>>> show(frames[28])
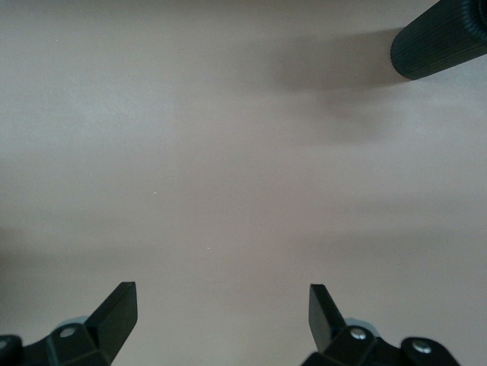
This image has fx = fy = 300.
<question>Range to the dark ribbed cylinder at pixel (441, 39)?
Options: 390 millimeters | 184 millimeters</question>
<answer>390 millimeters</answer>
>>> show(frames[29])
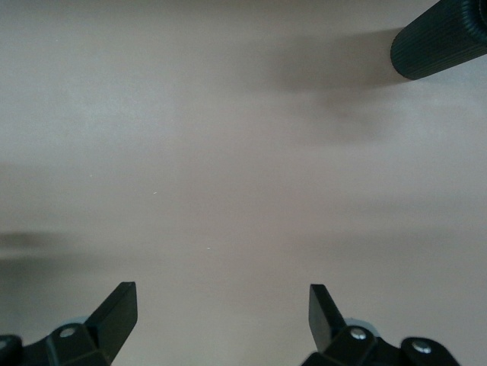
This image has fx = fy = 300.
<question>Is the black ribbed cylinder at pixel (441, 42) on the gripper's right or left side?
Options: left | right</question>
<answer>right</answer>
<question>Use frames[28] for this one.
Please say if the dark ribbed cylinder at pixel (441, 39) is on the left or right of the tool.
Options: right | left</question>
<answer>right</answer>
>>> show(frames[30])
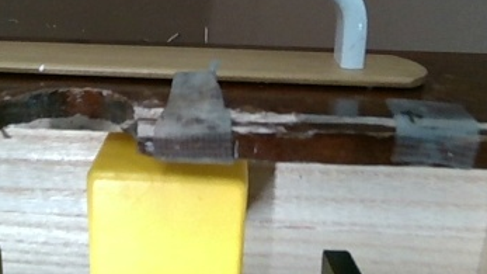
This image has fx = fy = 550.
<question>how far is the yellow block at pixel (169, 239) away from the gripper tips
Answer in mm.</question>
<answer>7 millimeters</answer>
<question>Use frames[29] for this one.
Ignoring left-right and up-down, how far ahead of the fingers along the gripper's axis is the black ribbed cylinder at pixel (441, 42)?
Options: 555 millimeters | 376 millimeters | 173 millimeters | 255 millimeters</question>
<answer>255 millimeters</answer>
